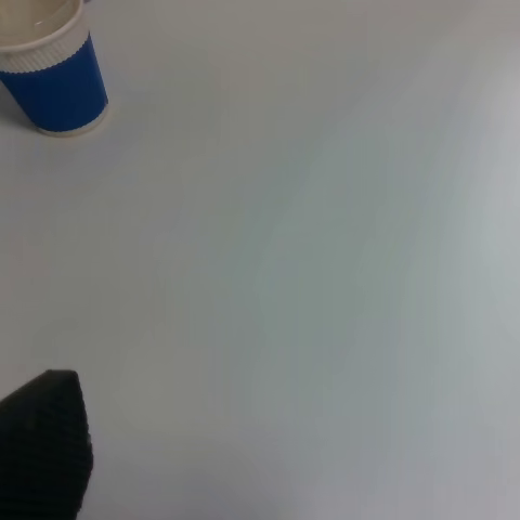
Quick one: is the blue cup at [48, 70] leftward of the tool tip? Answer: Yep.
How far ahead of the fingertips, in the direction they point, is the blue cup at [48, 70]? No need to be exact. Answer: Approx. 13 inches.
